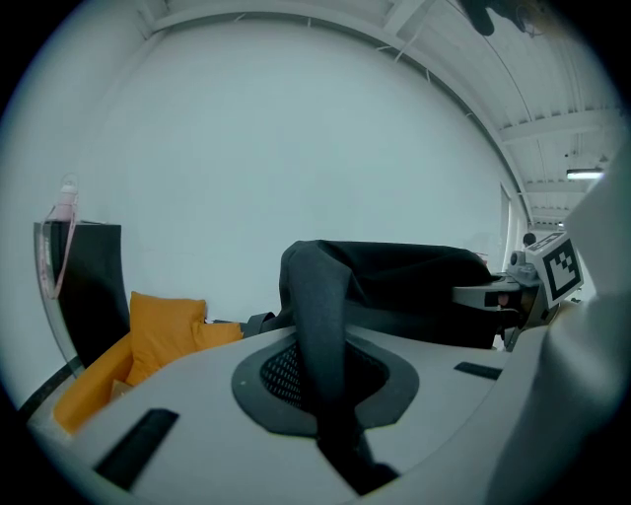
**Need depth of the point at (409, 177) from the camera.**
About 71.7 centimeters.

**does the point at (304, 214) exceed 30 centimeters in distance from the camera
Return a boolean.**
True

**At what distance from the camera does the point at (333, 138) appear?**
About 60.6 centimeters.

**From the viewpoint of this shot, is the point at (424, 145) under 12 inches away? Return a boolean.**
False

